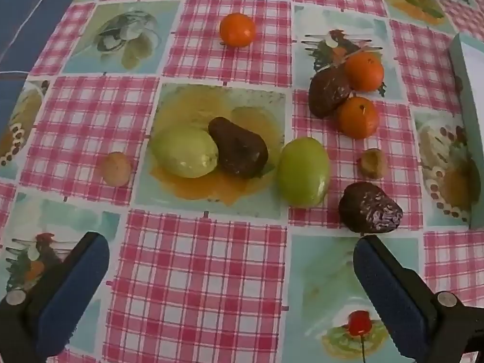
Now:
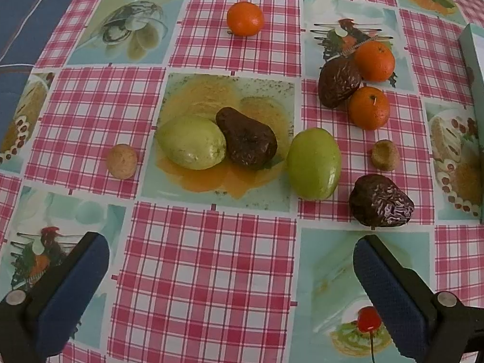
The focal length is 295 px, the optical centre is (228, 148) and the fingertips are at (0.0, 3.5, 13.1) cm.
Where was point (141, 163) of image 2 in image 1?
[135, 171]
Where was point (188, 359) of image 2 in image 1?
out of view
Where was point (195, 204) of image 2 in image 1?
[188, 211]
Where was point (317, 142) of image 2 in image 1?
[307, 151]
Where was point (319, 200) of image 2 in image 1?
[309, 208]
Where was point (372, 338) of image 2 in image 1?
[363, 341]
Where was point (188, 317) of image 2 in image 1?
[181, 321]
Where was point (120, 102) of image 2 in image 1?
[114, 111]
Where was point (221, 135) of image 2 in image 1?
[214, 144]
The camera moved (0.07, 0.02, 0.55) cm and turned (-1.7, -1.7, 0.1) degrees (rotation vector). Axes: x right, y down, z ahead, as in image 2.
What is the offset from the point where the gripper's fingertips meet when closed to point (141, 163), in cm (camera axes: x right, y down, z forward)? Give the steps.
Match in image 1: (135, 171)
Lens distortion: small
Corrected for the turn = (135, 171) rotated by (1.7, 1.7, -0.1) degrees = (145, 162)
Disparity in x = 145 - 141 = 4 px, too small to triangulate
Depth by eye ≈ 22.7 cm
Right of the camera ≈ -6.9 cm
Down from the camera ≈ 1.2 cm
From the fingertips = (right, down, depth) - fingertips = (-6.9, 1.2, 22.7) - (0.0, 3.5, 13.1) = (-6.9, -2.3, 9.6) cm
Would the fingertips close on that exact spot? no
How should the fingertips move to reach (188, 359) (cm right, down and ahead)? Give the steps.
Match in image 1: out of view, so can't triangulate
Depth by eye ≈ 16.0 cm
Right of the camera ≈ -2.7 cm
Down from the camera ≈ 14.2 cm
From the fingertips = (right, down, depth) - fingertips = (-2.7, 14.2, 16.0) - (0.0, 3.5, 13.1) = (-2.7, 10.7, 2.9) cm
Would the fingertips close on that exact spot? no
